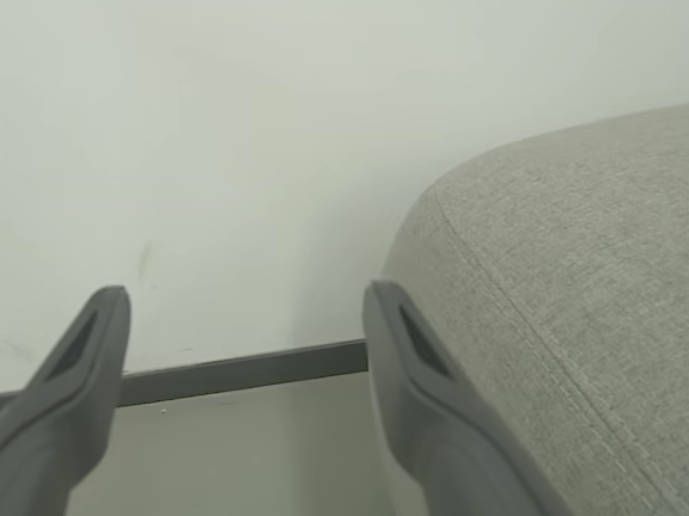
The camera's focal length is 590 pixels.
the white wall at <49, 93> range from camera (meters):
0.506
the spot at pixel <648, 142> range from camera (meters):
0.335
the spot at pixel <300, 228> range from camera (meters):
0.623
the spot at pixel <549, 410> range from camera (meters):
0.233
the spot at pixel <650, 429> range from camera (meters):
0.202
